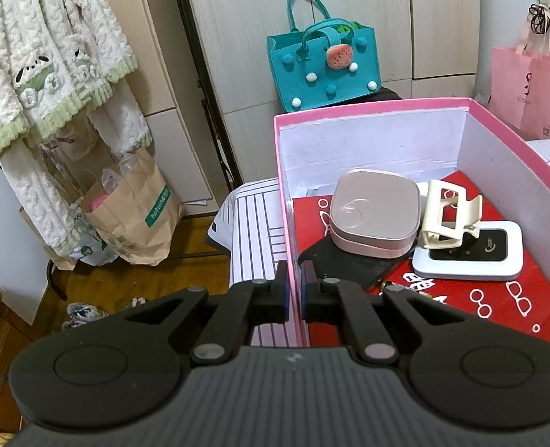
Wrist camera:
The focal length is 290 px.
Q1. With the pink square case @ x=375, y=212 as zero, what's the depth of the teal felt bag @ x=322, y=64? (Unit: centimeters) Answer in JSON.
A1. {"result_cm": 46.2}

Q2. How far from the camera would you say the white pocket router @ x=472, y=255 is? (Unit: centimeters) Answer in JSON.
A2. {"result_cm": 19.4}

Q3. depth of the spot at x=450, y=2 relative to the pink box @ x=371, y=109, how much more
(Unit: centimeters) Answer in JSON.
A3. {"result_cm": 44.2}

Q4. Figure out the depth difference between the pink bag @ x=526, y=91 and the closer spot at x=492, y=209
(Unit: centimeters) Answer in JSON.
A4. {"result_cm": 37.0}

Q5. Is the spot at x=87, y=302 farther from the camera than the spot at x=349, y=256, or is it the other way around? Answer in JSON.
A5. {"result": "spot at x=87, y=302"}

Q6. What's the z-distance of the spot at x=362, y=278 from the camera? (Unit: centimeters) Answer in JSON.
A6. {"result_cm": 21.7}

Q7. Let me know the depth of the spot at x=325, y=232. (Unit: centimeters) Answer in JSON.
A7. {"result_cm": 26.2}

